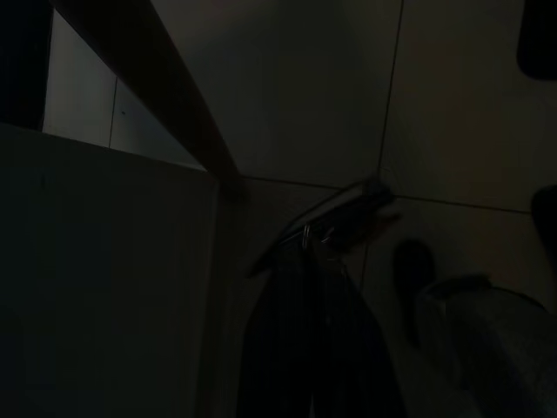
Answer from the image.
I wonder if the surface at (x=213, y=159) is further away from the camera than the surface at (x=318, y=181).
no
What depth would a depth sensor at the camera report for the surface at (x=260, y=319) (mm)? No need to be exact. Tell me briefly.
About 75 millimeters from the camera.
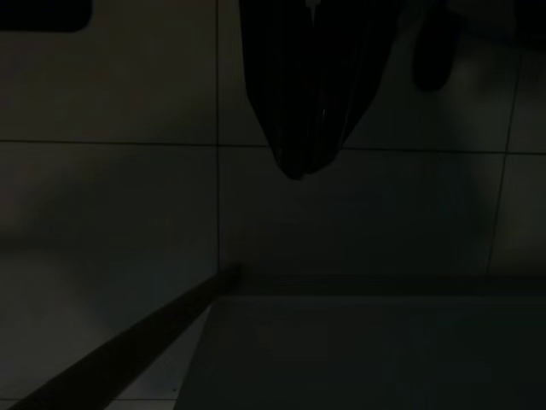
What depth would a depth sensor at the camera report for the surface at (x=188, y=148) (mm)? No need to be exact. Tell me briefly.
About 651 millimeters from the camera.
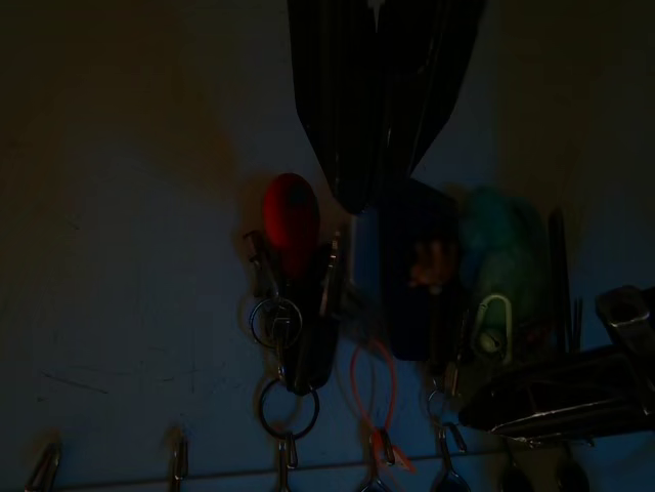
What depth would a depth sensor at the camera report for the surface at (x=181, y=323) (mm)? No need to be exact. Tell me briefly.
About 174 millimeters from the camera.
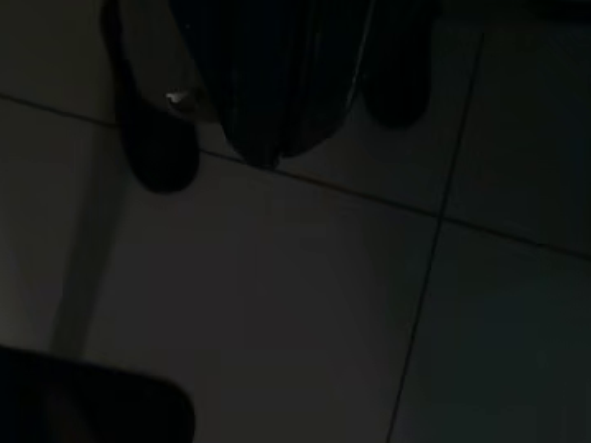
What depth would a depth sensor at the camera report for the surface at (x=23, y=330) (mm)? No need to be exact. Tell me briefly.
About 604 millimeters from the camera.
